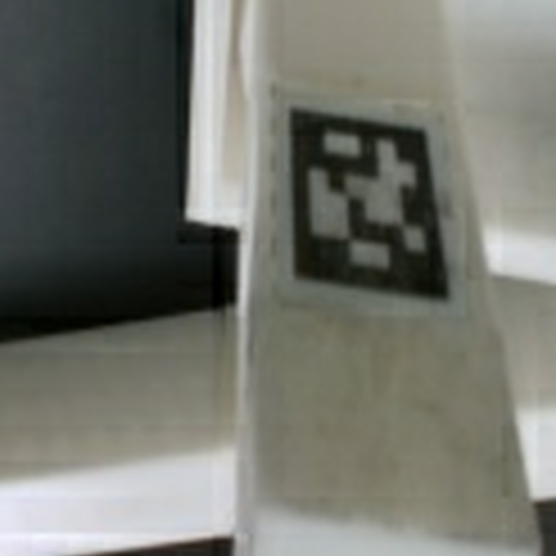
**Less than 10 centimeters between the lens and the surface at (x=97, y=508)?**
no

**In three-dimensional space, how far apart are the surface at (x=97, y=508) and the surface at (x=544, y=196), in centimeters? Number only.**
11.8

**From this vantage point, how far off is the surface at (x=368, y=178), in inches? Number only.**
3.9

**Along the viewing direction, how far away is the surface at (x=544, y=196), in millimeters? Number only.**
161

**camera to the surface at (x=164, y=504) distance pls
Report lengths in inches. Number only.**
7.3

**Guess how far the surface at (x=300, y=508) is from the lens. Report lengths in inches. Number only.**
3.0

